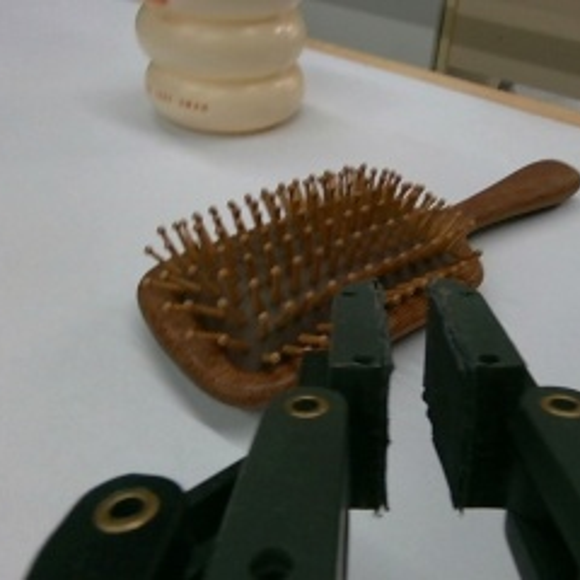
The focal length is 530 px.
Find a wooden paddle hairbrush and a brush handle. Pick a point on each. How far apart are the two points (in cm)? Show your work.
Wooden paddle hairbrush: pixel (349, 225), depth ≈ 19.7 cm
Brush handle: pixel (537, 187), depth ≈ 27.5 cm
Gap in the image plane ≈ 10.3 cm
Depth gap = 27.5 − 19.7 = 7.8 cm
Distance = √(gap in the image plane² + depth gap²) = √(10.3² + 7.8²) = 12.9 cm
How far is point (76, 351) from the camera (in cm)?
18.5
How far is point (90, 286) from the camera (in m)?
0.212
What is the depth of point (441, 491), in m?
0.155
